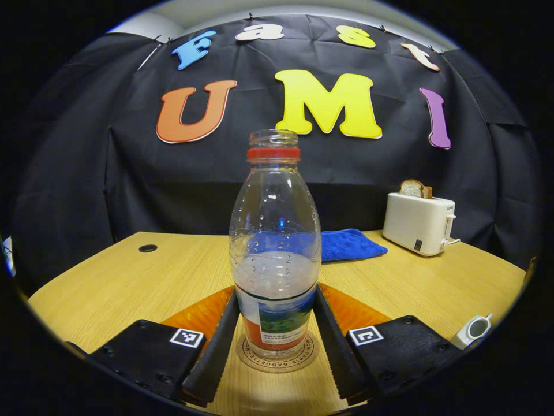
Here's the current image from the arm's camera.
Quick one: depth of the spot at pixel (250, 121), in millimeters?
467 mm
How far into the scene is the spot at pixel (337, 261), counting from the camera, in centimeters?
35.2 cm
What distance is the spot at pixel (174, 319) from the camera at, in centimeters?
7.7 cm
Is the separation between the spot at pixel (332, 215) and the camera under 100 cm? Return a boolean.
true
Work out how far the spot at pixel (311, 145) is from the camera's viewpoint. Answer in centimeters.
47.3 cm
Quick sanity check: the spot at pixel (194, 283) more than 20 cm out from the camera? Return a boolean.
true
